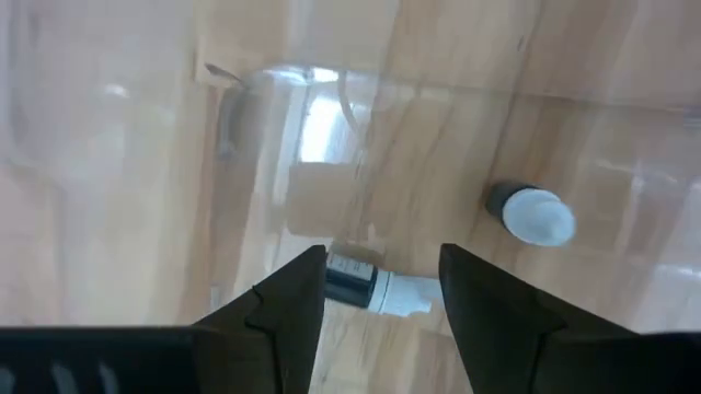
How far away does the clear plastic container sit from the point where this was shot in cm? 16.8 cm.
